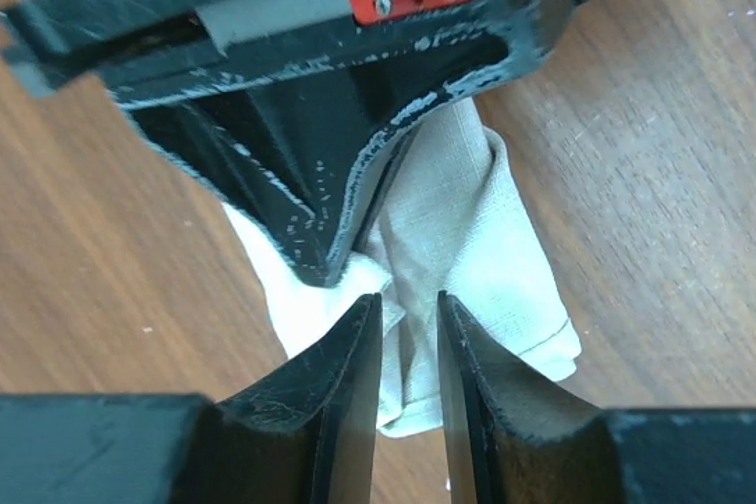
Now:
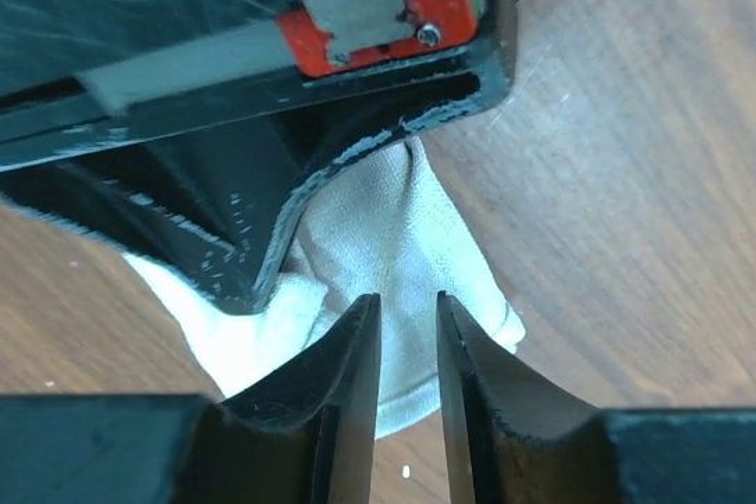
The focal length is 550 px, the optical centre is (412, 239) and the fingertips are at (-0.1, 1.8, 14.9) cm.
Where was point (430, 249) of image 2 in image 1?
[494, 251]
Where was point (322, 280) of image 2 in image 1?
[393, 270]
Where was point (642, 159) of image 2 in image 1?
[728, 189]
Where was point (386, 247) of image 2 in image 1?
[458, 245]
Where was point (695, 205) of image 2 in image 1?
out of view
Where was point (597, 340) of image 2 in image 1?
[666, 377]
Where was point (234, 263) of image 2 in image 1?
[314, 231]
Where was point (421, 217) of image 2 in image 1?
[490, 216]
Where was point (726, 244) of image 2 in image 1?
out of view
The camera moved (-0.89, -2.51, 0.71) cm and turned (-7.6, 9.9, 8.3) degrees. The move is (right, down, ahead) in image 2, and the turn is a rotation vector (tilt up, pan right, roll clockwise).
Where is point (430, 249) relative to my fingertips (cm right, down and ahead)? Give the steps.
Match in image 1: (494, 251)
Lens distortion: small
With the camera's turn undone = (494, 251) rotated by (7.6, -9.9, -8.3) degrees = (394, 173)
Parallax in y = 173 - 249 = -76 px
Pixels from centre = 173 - 239 = -66 px
Depth = (focal length * move down - pixels from centre * move ahead) / parallax = (550 * (-2.51) - (-66) * 0.71) / (-76) = (-1380.5 - (-46.86)) / (-76) = -1333.64 / (-76) = 17.5 cm
Right of the camera = (x - centre x) * depth / focal length = (430 - 412) * 17.5 / 550 = 0.6 cm
Down from the camera = (y - centre y) * depth / focal length = (249 - 239) * 17.5 / 550 = 0.3 cm
From the fingertips = (right, down, depth) - fingertips = (0.6, 0.3, 17.5) - (-0.1, 1.8, 14.9) = (0.7, -1.5, 2.6) cm
Between the fingers? no
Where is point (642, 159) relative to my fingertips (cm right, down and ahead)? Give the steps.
Match in image 1: (728, 189)
Lens distortion: small
With the camera's turn undone = (728, 189) rotated by (7.6, -9.9, -8.3) degrees = (603, 84)
Parallax in y = 84 - 159 = -75 px
Pixels from centre = 84 - 239 = -155 px
Depth = (focal length * move down - pixels from centre * move ahead) / parallax = (550 * (-2.51) - (-155) * 0.71) / (-75) = (-1380.5 - (-110.05)) / (-75) = -1270.45 / (-75) = 16.9 cm
Right of the camera = (x - centre x) * depth / focal length = (642 - 412) * 16.9 / 550 = 7.1 cm
Down from the camera = (y - centre y) * depth / focal length = (159 - 239) * 16.9 / 550 = -2.5 cm
From the fingertips = (right, down, depth) - fingertips = (7.1, -2.5, 16.9) - (-0.1, 1.8, 14.9) = (7.2, -4.3, 2.0) cm
Between the fingers? no
